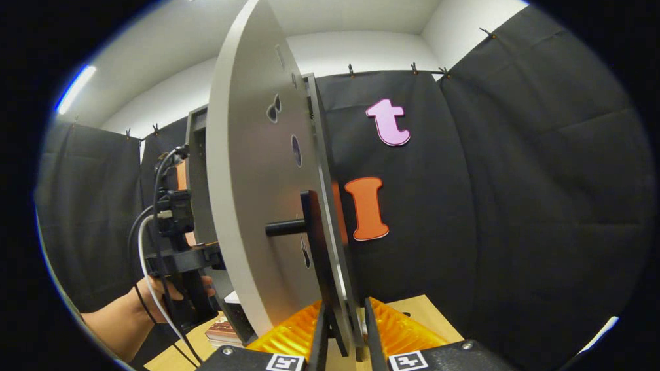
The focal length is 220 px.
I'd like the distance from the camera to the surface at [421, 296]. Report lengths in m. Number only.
0.788
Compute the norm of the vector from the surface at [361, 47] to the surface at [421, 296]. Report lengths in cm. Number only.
173.3
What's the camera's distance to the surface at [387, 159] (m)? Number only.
0.903
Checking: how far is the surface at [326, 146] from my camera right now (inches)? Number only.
18.8
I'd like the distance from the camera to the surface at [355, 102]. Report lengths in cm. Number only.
94.3
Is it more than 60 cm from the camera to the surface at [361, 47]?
yes
